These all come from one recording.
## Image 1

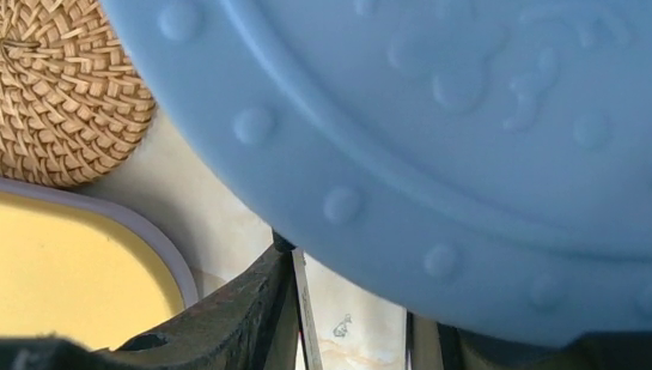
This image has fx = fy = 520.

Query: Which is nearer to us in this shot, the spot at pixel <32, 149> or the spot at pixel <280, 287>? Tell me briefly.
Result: The spot at pixel <280, 287> is the nearer one.
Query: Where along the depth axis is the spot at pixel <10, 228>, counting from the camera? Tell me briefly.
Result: Approximately 0.189 m.
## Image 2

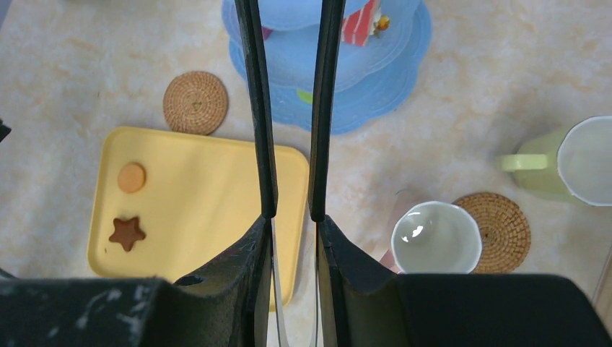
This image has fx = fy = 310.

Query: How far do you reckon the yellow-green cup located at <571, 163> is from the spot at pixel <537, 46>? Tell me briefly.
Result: Best guess: 0.187 m.
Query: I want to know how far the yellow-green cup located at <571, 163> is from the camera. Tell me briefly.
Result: It's 0.294 m away.
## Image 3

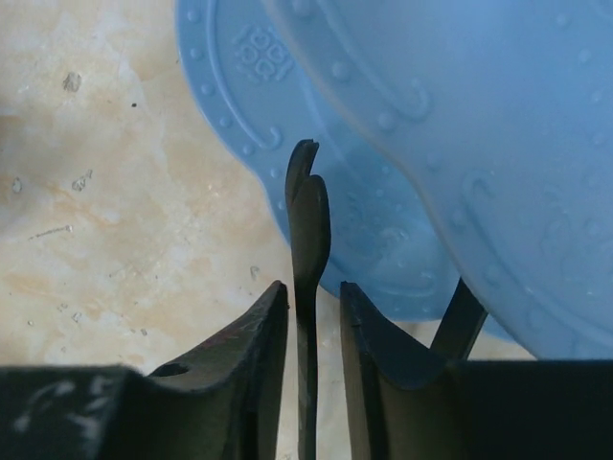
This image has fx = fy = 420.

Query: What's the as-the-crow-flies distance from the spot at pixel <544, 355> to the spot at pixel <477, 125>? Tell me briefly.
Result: ~0.038 m
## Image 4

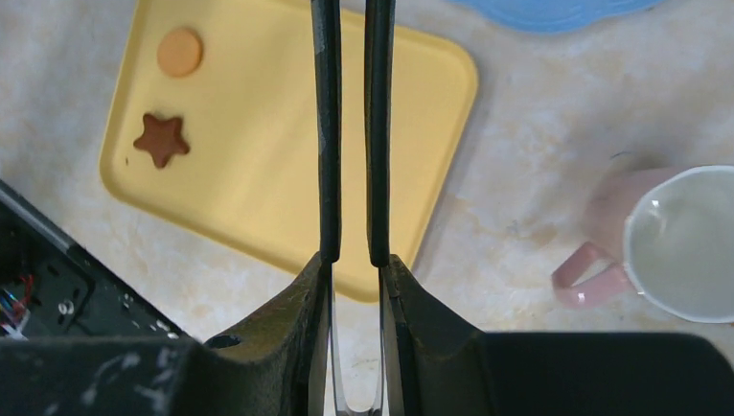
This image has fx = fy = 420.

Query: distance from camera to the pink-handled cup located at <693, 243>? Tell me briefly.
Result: 0.271 m, roughly.
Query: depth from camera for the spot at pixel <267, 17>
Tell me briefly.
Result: Around 0.353 m.
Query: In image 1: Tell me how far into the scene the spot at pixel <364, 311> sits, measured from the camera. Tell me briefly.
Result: Roughly 0.177 m.
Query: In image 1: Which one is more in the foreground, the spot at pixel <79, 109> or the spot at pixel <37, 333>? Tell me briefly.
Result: I'd say the spot at pixel <79, 109>.
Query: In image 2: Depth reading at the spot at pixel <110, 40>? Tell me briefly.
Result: Its depth is about 0.476 m.
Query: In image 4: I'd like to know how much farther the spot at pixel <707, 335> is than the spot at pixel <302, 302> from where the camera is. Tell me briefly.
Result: The spot at pixel <707, 335> sits 0.215 m further back.
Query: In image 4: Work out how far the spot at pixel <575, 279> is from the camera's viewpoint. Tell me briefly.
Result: Roughly 0.267 m from the viewpoint.
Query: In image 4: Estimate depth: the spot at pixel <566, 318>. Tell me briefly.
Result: Maybe 0.334 m.
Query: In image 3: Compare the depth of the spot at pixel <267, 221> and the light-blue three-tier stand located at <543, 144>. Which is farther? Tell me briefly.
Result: The farther one is the spot at pixel <267, 221>.
